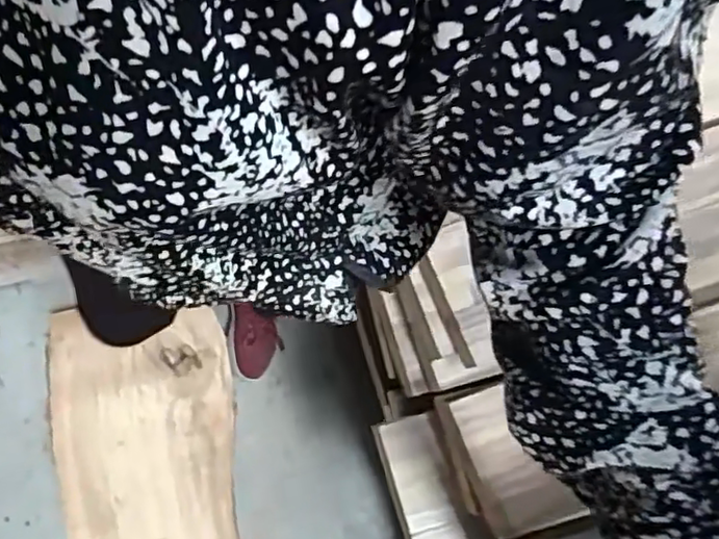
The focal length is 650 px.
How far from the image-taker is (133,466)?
3.584ft

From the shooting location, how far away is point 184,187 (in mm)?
220

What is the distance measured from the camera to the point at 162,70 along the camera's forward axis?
181 millimetres

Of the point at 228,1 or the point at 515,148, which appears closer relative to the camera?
the point at 228,1

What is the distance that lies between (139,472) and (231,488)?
16.6 cm

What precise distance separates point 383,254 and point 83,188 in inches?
8.93

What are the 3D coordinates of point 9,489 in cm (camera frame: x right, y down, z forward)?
(-64.8, 40.8, 109.0)

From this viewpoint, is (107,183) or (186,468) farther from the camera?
(186,468)

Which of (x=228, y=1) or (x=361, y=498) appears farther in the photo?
(x=361, y=498)

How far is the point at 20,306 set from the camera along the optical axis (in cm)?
118.3

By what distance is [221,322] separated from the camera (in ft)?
3.871

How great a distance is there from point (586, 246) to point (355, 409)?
1.018m

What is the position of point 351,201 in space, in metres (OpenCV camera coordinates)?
(-0.008, -0.038, 0.371)

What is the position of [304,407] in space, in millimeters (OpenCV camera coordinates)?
(-113, 265, 1229)

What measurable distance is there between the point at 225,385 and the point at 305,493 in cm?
25.2

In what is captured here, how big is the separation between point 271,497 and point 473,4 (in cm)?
111.8

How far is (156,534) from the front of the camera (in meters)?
1.069

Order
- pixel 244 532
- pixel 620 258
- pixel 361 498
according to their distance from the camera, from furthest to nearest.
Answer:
pixel 361 498
pixel 244 532
pixel 620 258

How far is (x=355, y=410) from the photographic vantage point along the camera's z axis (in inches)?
50.09

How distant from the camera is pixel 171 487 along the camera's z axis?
3.588ft

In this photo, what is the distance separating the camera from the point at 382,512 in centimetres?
122.7

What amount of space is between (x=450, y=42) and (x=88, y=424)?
1.102m

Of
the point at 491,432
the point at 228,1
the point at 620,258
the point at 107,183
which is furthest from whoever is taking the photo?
the point at 491,432
